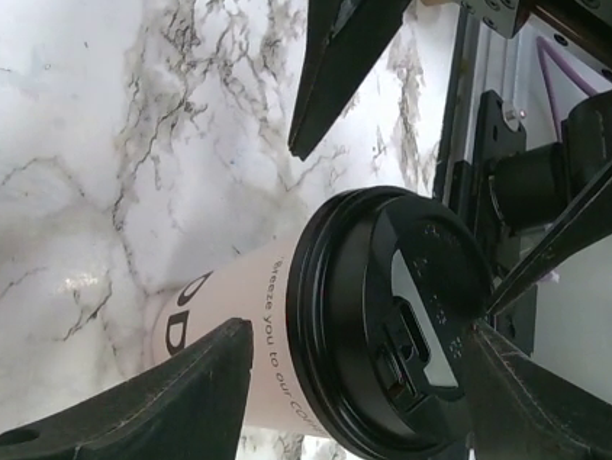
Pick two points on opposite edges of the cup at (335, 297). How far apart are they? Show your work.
Real size ≈ 7.8 cm
Opposite edges: (296, 431), (367, 189)
Size in the image = √((367 − 296)² + (431 − 189)²) = 252 px
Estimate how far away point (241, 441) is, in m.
0.26
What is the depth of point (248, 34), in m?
0.31
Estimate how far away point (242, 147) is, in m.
0.29
